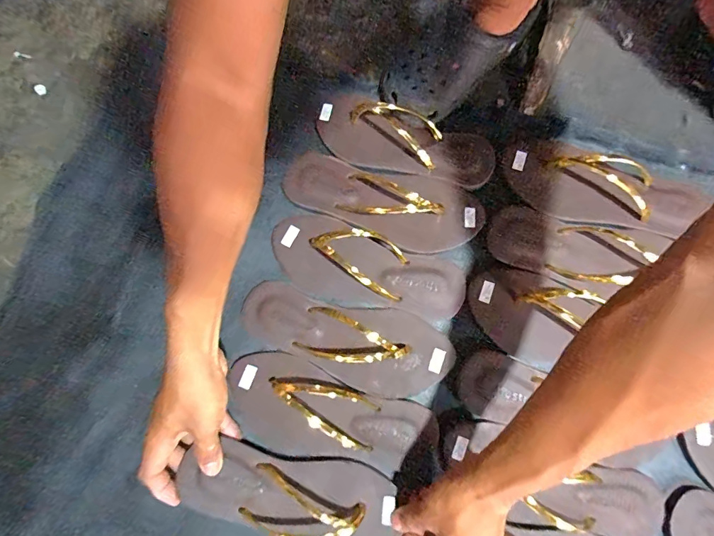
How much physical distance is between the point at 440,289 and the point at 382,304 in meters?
0.068

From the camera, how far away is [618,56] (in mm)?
532

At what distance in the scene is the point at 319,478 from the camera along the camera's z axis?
1.422ft

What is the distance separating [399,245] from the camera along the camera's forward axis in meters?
0.477

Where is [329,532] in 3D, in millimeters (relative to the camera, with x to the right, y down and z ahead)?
(-27, 259, 402)

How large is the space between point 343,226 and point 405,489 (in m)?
0.291

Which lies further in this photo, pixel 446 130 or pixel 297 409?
pixel 446 130

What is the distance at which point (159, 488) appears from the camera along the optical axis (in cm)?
39.8

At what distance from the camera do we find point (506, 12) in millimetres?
460

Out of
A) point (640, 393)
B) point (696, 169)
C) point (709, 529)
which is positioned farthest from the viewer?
point (696, 169)

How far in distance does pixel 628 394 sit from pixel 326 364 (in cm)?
29.8

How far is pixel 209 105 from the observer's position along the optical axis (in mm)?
289

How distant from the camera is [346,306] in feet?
1.548

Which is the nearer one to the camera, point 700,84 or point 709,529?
point 709,529

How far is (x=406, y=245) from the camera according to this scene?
1.568 feet

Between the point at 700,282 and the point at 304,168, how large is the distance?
405mm

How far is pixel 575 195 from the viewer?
475 millimetres

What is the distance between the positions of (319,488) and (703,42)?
2.242 ft

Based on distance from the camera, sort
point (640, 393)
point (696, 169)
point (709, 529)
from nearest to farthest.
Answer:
1. point (640, 393)
2. point (709, 529)
3. point (696, 169)

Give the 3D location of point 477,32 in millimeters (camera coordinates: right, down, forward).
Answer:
(144, -280, 487)

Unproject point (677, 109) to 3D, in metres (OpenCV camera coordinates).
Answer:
(0.402, -0.199, 0.514)

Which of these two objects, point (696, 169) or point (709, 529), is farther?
point (696, 169)

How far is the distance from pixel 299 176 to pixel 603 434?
1.310ft
